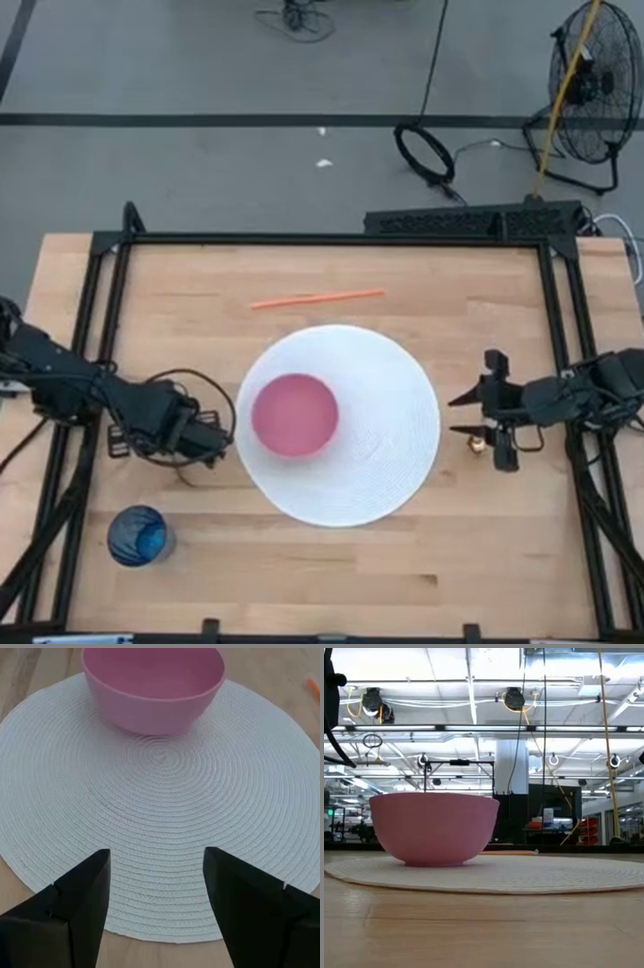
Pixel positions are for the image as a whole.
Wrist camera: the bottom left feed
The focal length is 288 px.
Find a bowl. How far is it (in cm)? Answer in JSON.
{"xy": [154, 683], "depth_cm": 36.2}
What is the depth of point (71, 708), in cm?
35.2
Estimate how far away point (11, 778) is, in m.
0.285
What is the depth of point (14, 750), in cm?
30.7
